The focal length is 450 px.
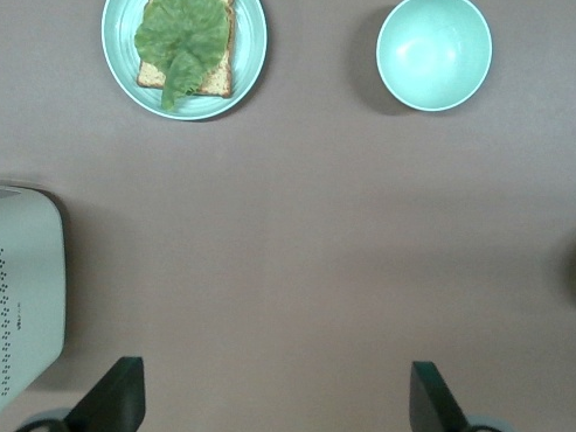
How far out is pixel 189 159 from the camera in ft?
1.967

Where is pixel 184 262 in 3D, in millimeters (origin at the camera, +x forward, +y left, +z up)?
(624, 141, -63)

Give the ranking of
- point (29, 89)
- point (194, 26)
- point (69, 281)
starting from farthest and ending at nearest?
point (69, 281) > point (29, 89) > point (194, 26)

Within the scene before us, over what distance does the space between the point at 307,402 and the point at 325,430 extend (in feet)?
0.172

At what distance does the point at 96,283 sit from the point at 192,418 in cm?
24.0

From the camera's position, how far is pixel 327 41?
56.9cm

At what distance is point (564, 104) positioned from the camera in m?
0.574

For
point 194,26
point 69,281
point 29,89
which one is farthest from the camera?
point 69,281

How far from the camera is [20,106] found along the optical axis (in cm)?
59.2

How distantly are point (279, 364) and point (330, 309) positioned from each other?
0.109 meters

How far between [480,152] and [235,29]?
0.352m

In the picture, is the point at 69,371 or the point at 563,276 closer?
the point at 563,276

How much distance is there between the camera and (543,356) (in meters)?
0.634

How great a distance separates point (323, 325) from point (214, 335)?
153 mm

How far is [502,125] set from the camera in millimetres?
581

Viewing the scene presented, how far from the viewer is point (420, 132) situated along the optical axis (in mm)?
586

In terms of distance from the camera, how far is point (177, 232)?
2.025 ft

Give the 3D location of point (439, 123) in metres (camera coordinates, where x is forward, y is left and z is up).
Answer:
(0.583, -0.199, 0.121)

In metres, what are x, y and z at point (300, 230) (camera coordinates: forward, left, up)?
(0.612, -0.018, -0.020)

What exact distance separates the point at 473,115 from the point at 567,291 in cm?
28.4

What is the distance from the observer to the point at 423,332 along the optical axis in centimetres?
63.2

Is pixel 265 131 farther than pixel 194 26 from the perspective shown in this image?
Yes

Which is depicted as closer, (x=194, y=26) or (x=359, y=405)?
(x=194, y=26)
